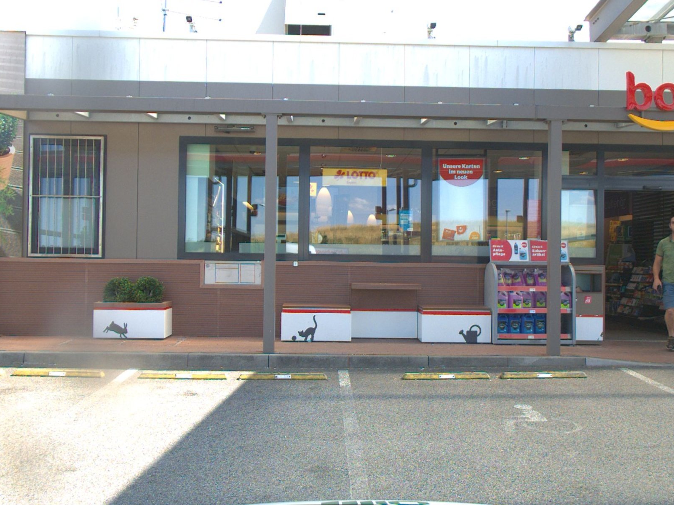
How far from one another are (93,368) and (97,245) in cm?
245

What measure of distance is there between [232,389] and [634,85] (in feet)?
20.2

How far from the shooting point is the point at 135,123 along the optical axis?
33.4 feet

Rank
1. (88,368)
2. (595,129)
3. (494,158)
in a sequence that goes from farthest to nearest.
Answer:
(494,158), (595,129), (88,368)

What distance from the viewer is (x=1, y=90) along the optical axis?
10.1 m

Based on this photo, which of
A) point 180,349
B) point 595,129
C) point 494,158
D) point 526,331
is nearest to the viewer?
point 180,349

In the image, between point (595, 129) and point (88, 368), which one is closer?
point (88, 368)

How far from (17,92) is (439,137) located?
6.33 metres

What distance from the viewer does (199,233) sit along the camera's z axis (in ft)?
35.9

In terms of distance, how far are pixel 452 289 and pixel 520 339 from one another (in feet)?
4.04

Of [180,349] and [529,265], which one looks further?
[529,265]

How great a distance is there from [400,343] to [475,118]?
122 inches

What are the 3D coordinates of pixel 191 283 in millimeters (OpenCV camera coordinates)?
(-2164, 447, 10115)

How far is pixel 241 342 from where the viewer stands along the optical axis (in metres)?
9.50

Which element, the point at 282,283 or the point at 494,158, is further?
the point at 494,158

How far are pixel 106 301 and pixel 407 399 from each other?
16.9 feet

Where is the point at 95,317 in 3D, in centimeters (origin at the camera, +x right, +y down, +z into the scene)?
(-340, 87, 960)

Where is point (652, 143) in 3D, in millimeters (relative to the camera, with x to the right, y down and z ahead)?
(4839, -1600, 10419)

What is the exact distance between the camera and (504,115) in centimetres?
875

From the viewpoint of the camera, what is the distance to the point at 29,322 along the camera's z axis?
10.1m

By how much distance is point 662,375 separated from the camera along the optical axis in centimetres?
788

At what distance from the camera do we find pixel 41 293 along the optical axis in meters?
10.1

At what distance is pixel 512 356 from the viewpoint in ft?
27.9
